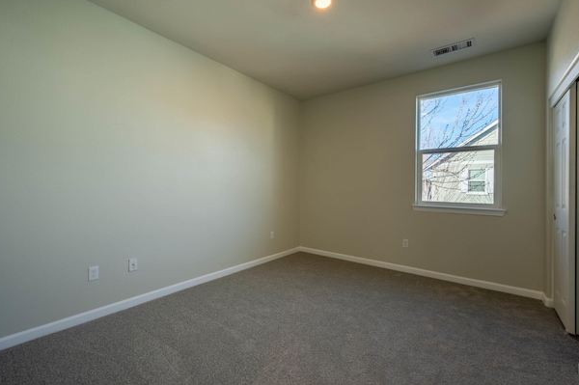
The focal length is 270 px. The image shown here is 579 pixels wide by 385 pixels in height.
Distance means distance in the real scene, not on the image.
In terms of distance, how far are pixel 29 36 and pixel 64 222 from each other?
54.8 inches

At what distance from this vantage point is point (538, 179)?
2.85 meters

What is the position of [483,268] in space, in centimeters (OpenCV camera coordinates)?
(222, 88, 312)

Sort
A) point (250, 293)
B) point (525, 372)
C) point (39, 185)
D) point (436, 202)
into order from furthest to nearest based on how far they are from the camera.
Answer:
point (436, 202) → point (250, 293) → point (39, 185) → point (525, 372)

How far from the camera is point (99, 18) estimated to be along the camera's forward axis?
2.32 m

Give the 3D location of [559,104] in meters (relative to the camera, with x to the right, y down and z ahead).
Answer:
(2.35, -0.76, 2.42)

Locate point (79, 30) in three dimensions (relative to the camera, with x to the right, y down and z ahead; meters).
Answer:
(-1.72, -1.32, 2.20)

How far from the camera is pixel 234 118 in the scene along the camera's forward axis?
11.7 ft

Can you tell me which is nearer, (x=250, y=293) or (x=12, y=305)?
(x=12, y=305)

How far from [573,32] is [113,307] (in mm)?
4181

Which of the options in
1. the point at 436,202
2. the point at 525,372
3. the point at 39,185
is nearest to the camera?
the point at 525,372

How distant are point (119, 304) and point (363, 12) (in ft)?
11.1

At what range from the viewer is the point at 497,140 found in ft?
10.2

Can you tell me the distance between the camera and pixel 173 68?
9.42ft

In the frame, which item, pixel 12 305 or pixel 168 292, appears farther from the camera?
pixel 168 292

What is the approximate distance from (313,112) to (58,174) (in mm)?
3563

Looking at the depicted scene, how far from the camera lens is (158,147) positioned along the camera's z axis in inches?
109

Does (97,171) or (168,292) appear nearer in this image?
(97,171)

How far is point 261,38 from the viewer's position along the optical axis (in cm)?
278

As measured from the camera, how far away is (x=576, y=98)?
207cm

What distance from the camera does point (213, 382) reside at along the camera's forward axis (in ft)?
5.03

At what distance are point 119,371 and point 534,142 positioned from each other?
413cm

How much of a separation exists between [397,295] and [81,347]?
2.78 meters
